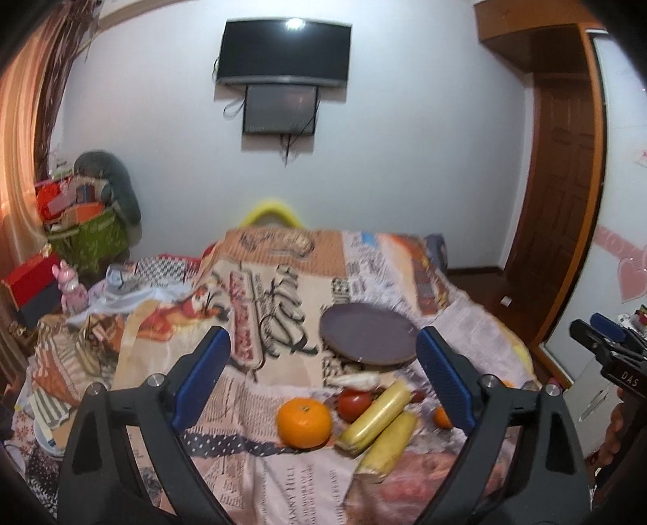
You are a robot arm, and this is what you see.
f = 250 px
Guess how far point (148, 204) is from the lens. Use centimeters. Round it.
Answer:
124 cm.
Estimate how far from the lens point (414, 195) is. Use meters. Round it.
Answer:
1.55 m.
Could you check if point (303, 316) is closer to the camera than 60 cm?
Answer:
Yes.
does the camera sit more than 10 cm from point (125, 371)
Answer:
Yes.
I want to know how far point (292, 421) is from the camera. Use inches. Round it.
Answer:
9 in.
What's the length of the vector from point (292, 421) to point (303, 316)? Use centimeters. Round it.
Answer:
26 cm.
